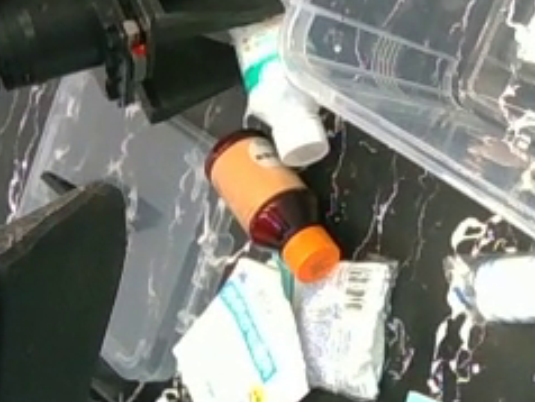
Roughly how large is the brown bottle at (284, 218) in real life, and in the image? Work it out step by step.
Actual size ≈ 10.3 cm
Opposite edges: (219, 141), (329, 272)
Apparent size = √((329 - 219)² + (272 - 141)²) = 171 px
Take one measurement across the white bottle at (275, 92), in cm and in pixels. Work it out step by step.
Actual size ≈ 8.7 cm
Opposite edges: (250, 27), (304, 165)
Apparent size = √((304 - 250)² + (165 - 27)²) = 148 px
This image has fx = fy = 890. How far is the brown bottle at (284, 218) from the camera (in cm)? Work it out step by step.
Distance from the camera = focal length × actual size / apparent size = 890 × 10.3 / 171 = 53.6 cm
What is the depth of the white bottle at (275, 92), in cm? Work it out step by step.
Distance from the camera = focal length × actual size / apparent size = 890 × 8.7 / 148 = 52.3 cm
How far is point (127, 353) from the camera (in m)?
0.611
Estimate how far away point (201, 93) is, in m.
0.547
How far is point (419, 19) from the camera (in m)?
0.451
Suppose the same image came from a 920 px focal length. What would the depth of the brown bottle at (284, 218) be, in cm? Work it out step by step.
Distance from the camera = focal length × actual size / apparent size = 920 × 10.3 / 171 = 55.4 cm
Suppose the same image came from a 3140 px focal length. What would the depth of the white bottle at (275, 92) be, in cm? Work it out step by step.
Distance from the camera = focal length × actual size / apparent size = 3140 × 8.7 / 148 = 184.6 cm
